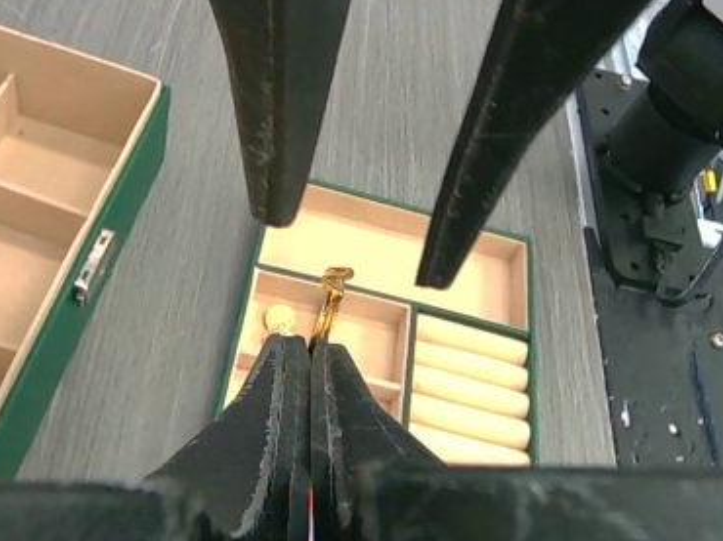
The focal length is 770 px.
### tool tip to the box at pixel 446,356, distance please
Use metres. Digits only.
0.248

